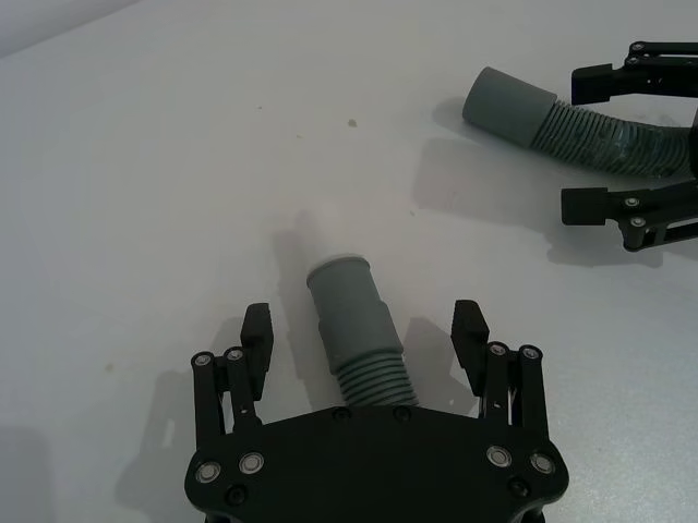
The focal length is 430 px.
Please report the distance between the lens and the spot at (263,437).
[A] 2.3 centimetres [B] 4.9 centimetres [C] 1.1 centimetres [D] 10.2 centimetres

D

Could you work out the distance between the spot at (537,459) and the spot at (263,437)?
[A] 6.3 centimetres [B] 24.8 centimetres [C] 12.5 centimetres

A

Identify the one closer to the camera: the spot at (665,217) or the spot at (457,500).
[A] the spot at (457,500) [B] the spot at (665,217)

A

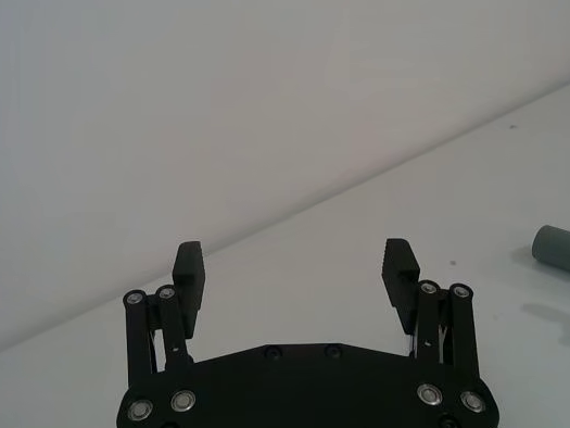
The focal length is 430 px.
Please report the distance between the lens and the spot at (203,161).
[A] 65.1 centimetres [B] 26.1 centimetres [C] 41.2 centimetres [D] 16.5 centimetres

C

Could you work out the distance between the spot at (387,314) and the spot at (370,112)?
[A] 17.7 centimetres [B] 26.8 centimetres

B

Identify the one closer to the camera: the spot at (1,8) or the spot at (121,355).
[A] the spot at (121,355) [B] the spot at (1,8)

B

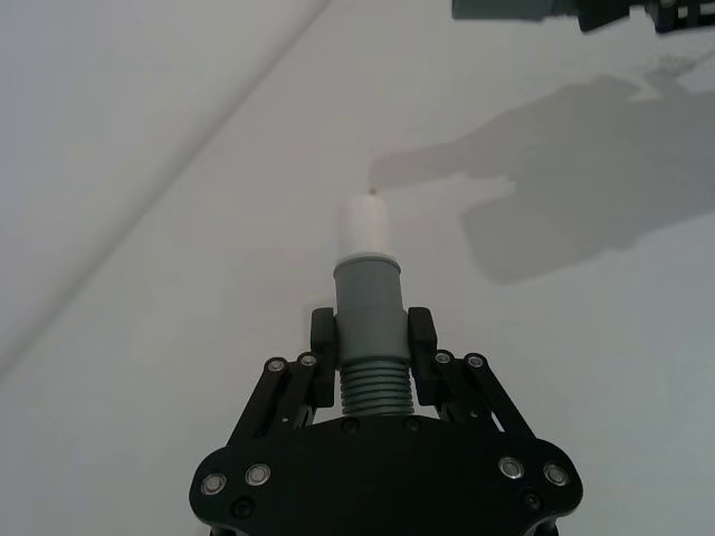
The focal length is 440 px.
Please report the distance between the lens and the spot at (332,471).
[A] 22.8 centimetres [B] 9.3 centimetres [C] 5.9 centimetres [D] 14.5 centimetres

B

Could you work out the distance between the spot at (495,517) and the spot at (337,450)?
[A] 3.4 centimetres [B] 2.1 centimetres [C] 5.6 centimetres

A

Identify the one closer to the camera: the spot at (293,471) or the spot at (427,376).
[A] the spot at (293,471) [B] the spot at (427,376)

A

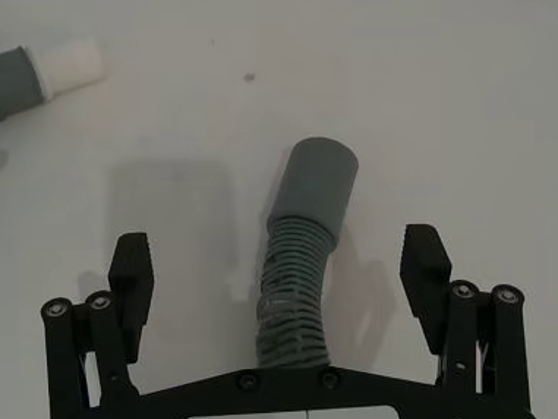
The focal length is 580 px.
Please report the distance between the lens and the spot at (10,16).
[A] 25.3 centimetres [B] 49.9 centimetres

A

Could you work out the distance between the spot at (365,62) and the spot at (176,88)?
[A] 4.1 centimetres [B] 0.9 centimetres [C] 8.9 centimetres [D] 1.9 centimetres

C

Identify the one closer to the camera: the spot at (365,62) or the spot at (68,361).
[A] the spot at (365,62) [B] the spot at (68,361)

B

